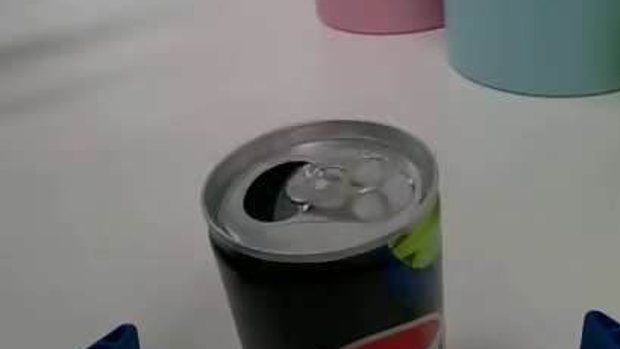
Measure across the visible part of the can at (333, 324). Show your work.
True size ≈ 4.6 cm
Endpoints: (237, 328), (441, 321)
Apparent size = sqrt((441 - 237)^2 + (328 - 321)^2) = 204 px
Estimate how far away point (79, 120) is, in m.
0.409
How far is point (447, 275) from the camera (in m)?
0.248
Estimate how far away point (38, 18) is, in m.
0.632
